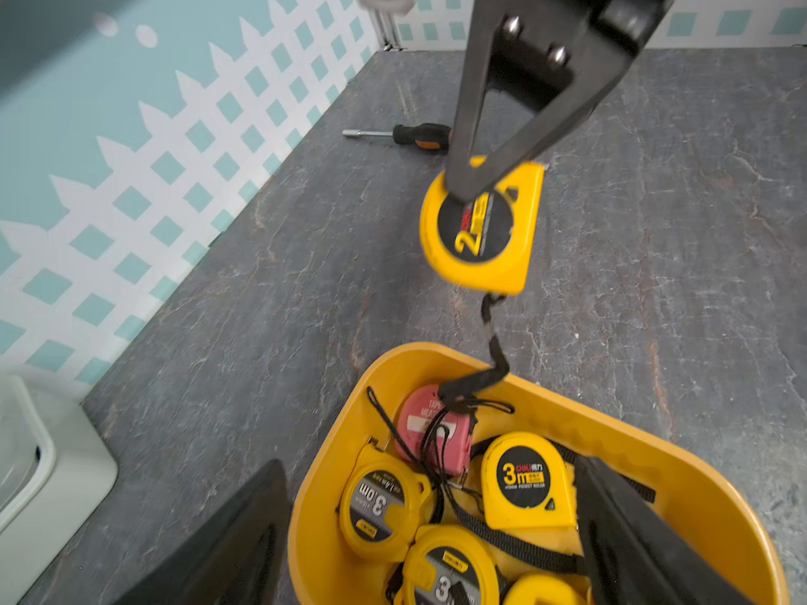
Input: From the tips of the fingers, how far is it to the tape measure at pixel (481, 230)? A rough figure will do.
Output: 4 in
